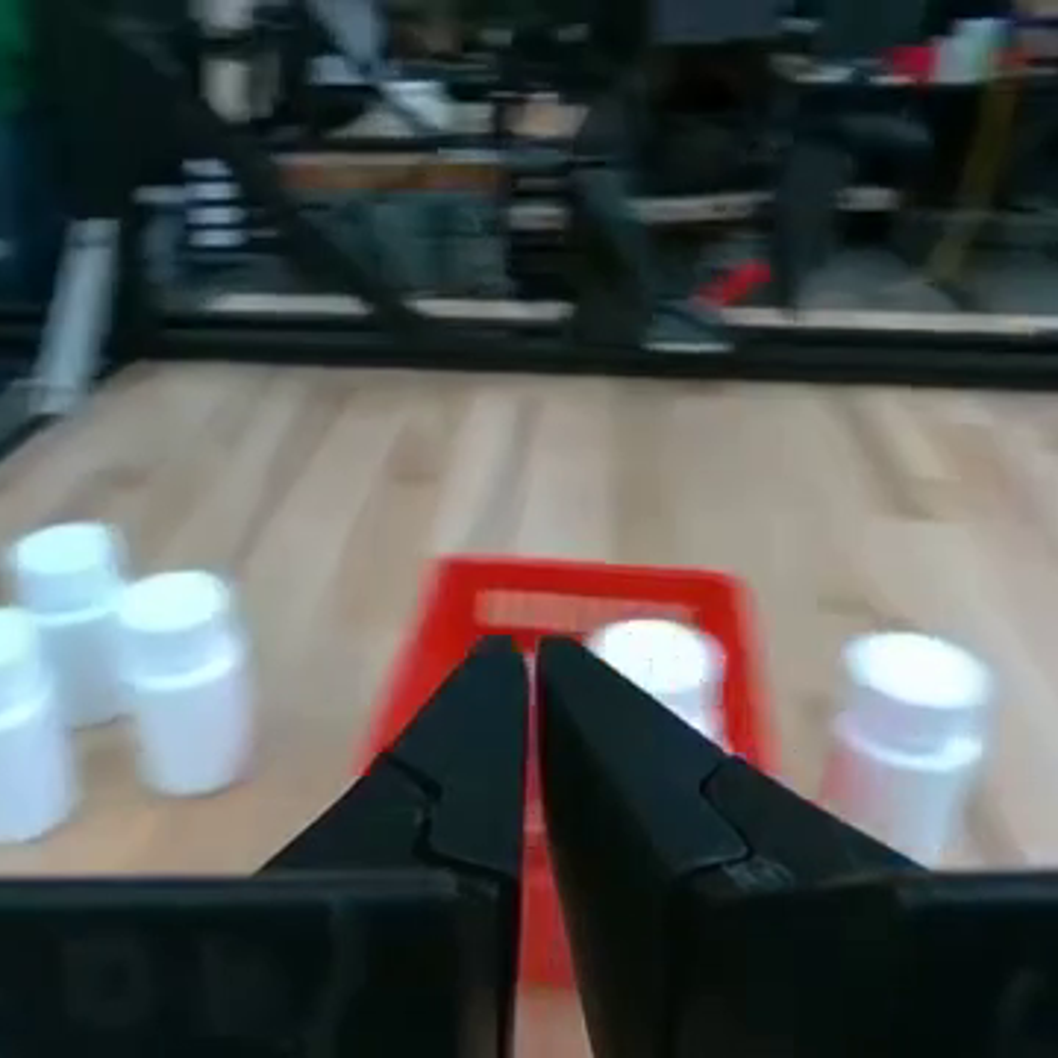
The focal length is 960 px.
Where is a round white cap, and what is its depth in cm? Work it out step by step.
Position in the image: (69, 556)
Endpoints: (7, 568), (119, 568)
Size in the image = 119 - 7 = 112 px
Actual size: about 3.8 cm
Distance = focal length * actual size / size in the image = 960 * 3.8 / 112 = 32.6 cm
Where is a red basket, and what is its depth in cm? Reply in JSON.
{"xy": [495, 598], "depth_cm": 36.7}
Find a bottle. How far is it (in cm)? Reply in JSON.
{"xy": [912, 721], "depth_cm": 27.0}
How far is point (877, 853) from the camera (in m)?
0.06
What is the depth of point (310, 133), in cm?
179.2
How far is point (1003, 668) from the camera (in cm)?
39.3
